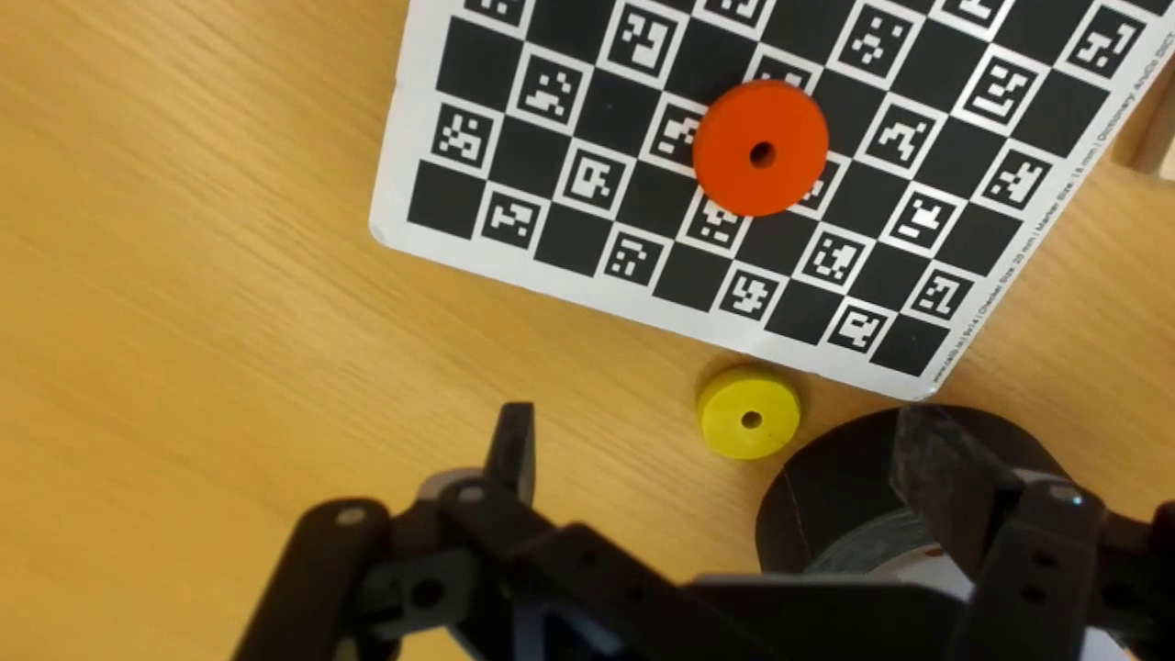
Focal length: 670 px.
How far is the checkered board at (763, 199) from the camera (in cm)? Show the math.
Actual span ≈ 20.7 cm
Edges: (374, 199), (1067, 199)
Span in pixels = 1067 - 374 = 693 px
Depth = focal length · actual span / span in pixels = 670 · 20.7 / 693 = 20.0 cm
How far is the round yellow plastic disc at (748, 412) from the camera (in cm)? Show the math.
Actual span ≈ 3.5 cm
Edges: (699, 420), (799, 404)
Span in pixels = √((799 - 699)² + (420 - 404)²) = 101 px
Depth = focal length · actual span / span in pixels = 670 · 3.5 / 101 = 23.2 cm
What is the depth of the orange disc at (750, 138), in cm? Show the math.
Actual span ≈ 3.6 cm
Edges: (715, 103), (806, 194)
Span in pixels = √((806 - 715)² + (194 - 103)²) = 129 px
Depth = focal length · actual span / span in pixels = 670 · 3.6 / 129 = 18.7 cm
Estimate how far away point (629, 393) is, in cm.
25.1
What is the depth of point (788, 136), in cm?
18.3
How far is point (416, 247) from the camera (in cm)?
20.6
